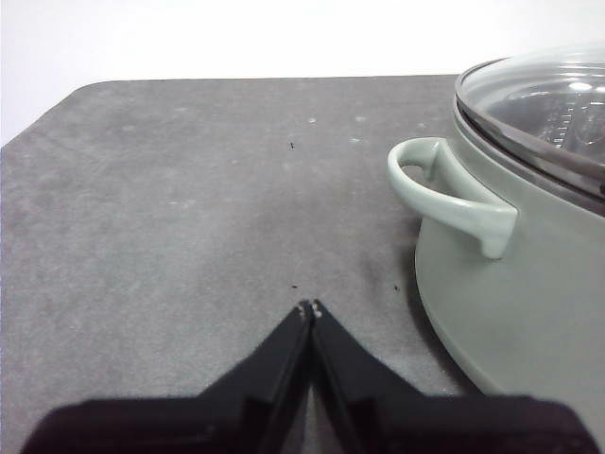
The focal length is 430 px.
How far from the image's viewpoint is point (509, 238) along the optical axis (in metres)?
0.172

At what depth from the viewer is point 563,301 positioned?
158mm

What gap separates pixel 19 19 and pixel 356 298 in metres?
0.708

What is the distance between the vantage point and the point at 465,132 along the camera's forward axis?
0.201 m

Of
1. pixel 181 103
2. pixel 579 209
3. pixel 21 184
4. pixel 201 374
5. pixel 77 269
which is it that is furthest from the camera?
pixel 181 103

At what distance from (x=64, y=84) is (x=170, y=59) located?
0.184 meters

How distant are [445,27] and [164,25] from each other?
0.445 m

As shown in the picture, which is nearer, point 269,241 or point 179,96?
point 269,241

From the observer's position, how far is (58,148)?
503 mm

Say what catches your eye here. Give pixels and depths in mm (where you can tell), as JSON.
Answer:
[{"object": "steamer", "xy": [529, 285], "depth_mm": 169}, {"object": "lid", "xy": [539, 105]}]

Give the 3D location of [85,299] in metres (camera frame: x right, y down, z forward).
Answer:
(-0.155, 0.050, 0.299)

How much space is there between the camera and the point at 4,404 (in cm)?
23.3

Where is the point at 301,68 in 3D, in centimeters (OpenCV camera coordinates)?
(-1.4, -26.7, 72.2)

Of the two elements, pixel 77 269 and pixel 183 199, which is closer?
pixel 77 269

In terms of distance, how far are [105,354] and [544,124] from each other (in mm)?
310

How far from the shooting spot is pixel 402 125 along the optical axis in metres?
0.551

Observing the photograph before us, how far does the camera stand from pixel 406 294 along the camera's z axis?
0.990ft

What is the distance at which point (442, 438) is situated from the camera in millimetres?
52
